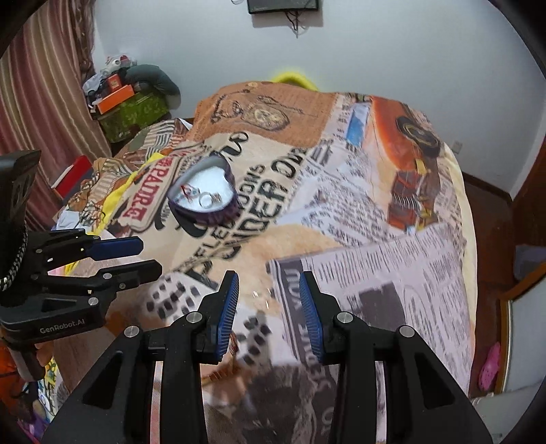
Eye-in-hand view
Query: Compute the depth of pixel (244, 283) in camera coordinates. No need to be exact.
Result: 19 centimeters
Query: Along the viewing direction, how far away is pixel (311, 247)? No need to be exact.
Result: 22 centimeters
Query: Pixel (296, 277) to pixel (244, 283), how far? No need to be exact.
Result: 5 centimeters
Query: What's the camera's distance to pixel (201, 206)? No need to be exact.
Result: 27 centimeters
